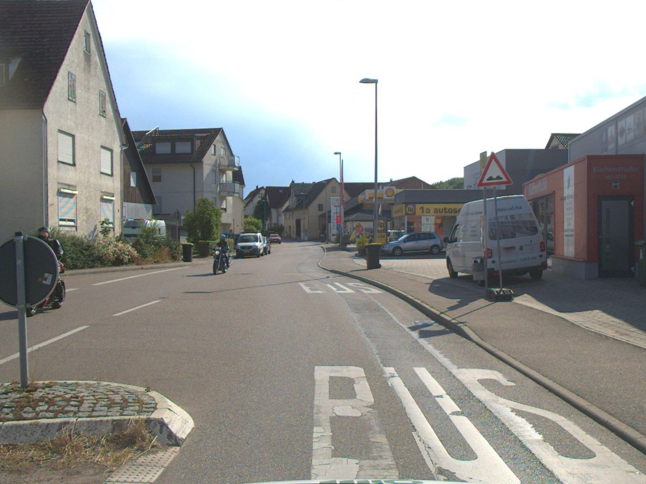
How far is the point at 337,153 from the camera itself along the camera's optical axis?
58375mm

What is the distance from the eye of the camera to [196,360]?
26.9ft

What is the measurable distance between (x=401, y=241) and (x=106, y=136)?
19572 millimetres

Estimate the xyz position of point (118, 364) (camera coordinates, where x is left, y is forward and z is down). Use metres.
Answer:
(2.47, 7.93, 1.41)

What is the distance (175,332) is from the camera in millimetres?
10685

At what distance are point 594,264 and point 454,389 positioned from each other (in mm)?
11624

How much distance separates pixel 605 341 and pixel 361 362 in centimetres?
371

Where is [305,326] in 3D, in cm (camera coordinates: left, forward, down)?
(30, 1140, 141)

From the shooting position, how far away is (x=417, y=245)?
43.7 metres

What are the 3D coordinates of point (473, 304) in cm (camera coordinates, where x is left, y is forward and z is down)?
(-325, 1397, 128)

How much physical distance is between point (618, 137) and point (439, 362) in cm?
1403

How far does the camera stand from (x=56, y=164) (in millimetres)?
29609

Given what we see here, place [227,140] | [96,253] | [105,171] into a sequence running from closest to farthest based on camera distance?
[96,253] → [105,171] → [227,140]

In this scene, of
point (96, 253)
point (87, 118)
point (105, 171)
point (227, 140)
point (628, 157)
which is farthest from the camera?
point (227, 140)

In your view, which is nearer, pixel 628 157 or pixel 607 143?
pixel 628 157

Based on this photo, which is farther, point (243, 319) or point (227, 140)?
point (227, 140)

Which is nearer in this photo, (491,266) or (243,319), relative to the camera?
(243,319)

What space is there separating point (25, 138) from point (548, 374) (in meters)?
26.8

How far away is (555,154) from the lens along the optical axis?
1807 inches

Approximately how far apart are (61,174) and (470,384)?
27.2 meters

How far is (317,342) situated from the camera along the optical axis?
9.64 meters

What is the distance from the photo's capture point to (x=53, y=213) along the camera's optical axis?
29120 millimetres

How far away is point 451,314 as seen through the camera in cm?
1234
